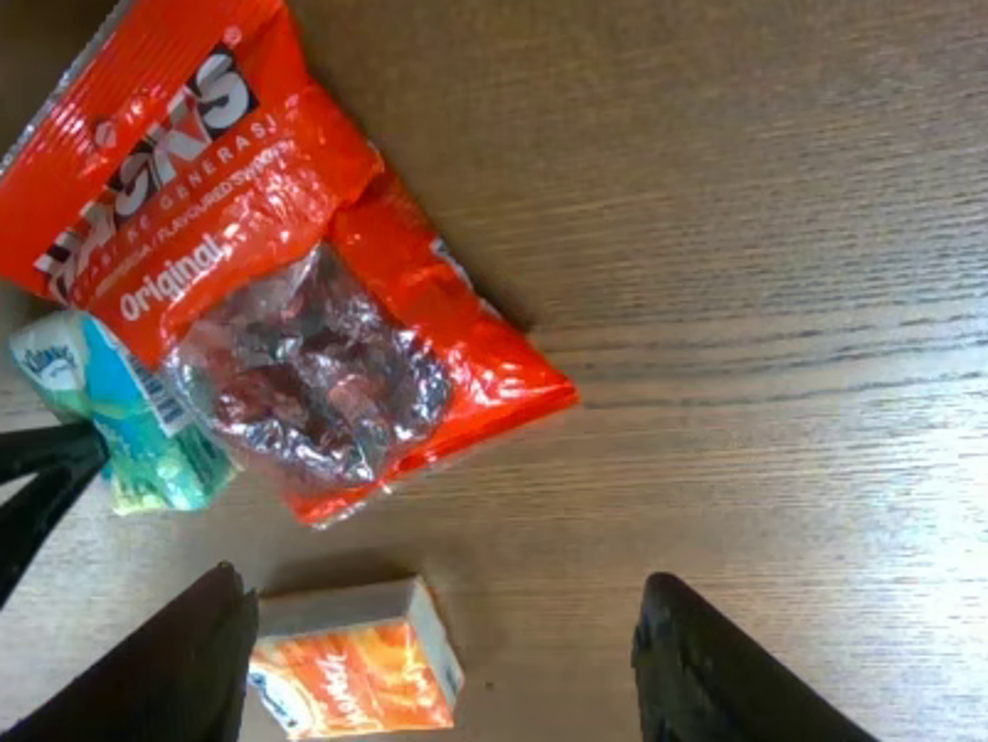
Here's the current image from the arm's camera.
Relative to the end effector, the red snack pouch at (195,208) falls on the left.
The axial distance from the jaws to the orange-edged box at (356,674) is 13.6 cm.
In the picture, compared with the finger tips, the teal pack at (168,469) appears higher.
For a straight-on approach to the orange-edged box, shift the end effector 3.1 cm to the left and 16.5 cm down.
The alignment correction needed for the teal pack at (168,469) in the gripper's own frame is 8.9 cm to the left and 8.2 cm down.
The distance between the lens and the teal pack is 26.1 cm.
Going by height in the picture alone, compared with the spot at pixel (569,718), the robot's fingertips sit higher.
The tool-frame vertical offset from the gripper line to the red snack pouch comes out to 1.4 cm up.
